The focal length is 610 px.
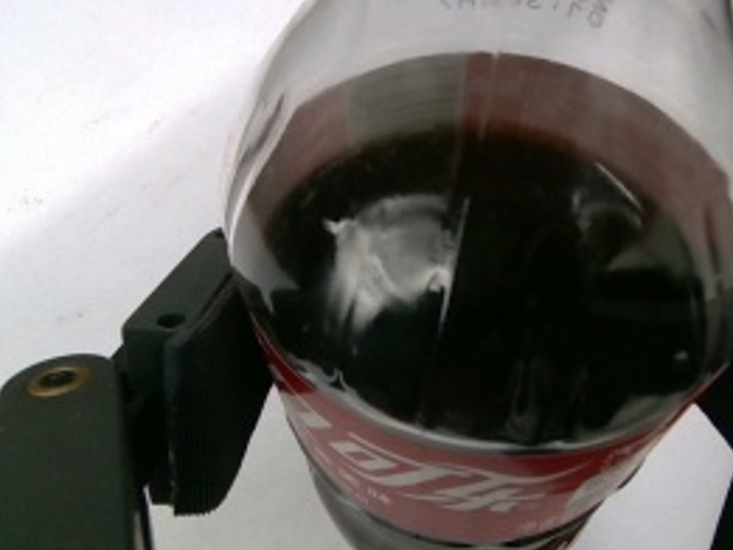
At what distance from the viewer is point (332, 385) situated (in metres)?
0.069

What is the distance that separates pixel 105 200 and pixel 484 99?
0.227m

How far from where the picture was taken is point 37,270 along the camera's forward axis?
239mm

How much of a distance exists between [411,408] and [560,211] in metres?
0.026

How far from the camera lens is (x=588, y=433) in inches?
2.55

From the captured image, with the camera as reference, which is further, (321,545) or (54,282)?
(54,282)

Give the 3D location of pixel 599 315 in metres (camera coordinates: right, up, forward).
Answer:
(0.025, -0.004, 0.062)

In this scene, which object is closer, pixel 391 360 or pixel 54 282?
pixel 391 360

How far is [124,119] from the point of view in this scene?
28.4 cm

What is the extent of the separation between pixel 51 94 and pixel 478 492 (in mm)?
294

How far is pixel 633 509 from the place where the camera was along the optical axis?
183 mm

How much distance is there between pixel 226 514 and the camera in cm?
18.9

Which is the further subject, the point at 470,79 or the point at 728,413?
the point at 728,413

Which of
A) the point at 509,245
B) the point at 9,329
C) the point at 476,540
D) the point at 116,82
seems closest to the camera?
the point at 509,245

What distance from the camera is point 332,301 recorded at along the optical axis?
0.219 ft

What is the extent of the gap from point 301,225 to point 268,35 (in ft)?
0.915

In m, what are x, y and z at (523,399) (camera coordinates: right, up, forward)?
(0.017, -0.013, 0.064)

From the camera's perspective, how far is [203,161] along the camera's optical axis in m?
0.269

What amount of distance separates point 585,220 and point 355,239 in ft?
0.080

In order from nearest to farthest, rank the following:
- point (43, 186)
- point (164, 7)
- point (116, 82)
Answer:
point (43, 186) < point (116, 82) < point (164, 7)

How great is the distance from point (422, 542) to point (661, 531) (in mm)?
127

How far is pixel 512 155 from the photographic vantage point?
6.3 centimetres

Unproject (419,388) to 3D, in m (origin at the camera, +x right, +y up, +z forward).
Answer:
(0.006, -0.012, 0.065)
